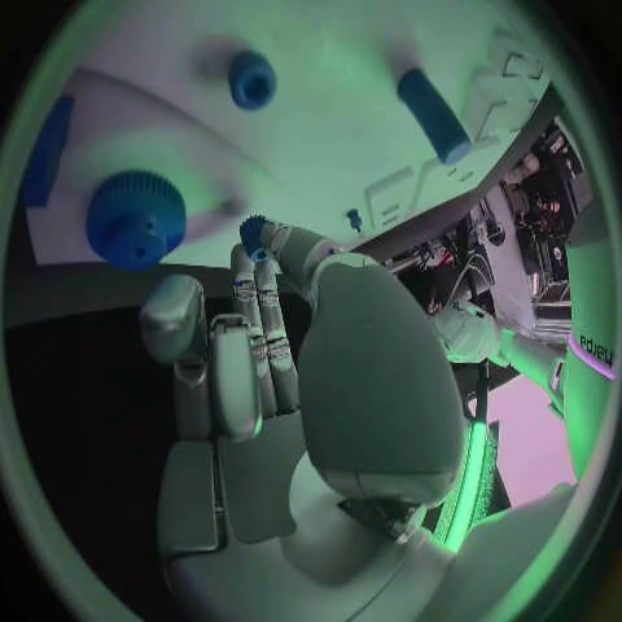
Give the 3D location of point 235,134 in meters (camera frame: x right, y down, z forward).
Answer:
(-0.033, -0.065, 0.061)

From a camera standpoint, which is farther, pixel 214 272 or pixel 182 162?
pixel 214 272

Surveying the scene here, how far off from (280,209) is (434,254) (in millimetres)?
1381

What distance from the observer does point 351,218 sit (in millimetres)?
188

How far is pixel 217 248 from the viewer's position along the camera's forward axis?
0.488 ft

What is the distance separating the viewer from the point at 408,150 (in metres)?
0.106

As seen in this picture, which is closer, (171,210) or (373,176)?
(171,210)

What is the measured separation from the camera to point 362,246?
34.0 centimetres

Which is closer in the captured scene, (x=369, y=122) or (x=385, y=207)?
(x=369, y=122)

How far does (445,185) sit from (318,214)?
0.601ft

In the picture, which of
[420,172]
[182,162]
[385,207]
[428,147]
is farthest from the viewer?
[385,207]

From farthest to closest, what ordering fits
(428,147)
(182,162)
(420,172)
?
(420,172), (428,147), (182,162)

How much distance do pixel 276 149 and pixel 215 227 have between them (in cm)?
7.1

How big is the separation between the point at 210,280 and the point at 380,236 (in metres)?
0.308

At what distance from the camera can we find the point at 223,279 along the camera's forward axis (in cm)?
23.4

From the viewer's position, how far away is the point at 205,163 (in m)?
0.070

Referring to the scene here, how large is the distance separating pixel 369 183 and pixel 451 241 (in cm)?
65.6

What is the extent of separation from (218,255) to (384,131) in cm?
16.6

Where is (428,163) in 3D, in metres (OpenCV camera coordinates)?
(0.124, -0.119, 0.127)

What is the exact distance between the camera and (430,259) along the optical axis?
3.597 ft

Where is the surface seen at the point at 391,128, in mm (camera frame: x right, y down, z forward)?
(55, -93, 80)

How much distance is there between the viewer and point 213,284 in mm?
230

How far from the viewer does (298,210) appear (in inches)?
5.81
